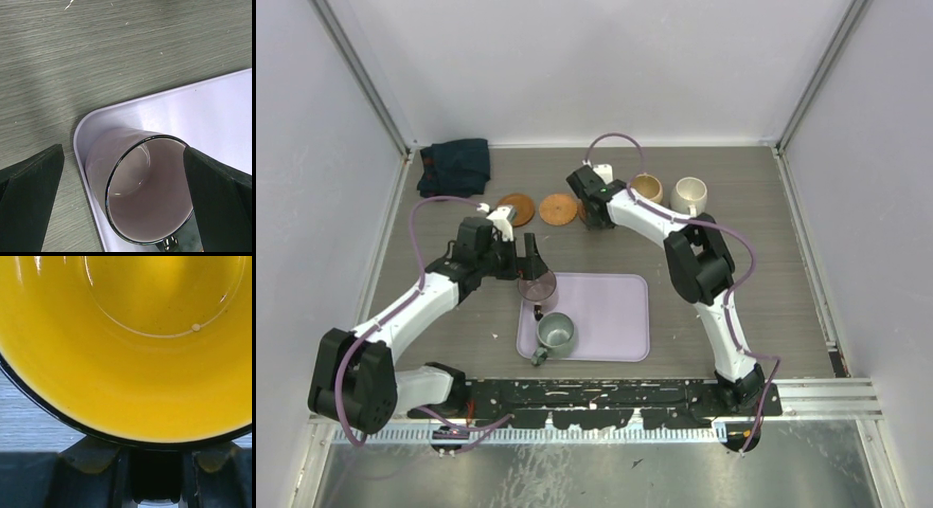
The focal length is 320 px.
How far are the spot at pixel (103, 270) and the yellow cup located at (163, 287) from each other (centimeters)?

2.4

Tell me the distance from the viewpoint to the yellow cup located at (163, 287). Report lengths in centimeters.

12.5

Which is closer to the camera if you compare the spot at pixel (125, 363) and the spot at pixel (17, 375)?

spot at pixel (17, 375)

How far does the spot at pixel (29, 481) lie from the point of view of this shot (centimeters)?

3.7

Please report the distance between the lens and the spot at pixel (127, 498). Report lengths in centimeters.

9.3

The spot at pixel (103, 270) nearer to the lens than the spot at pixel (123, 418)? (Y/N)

N

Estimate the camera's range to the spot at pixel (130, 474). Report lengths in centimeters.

9.5

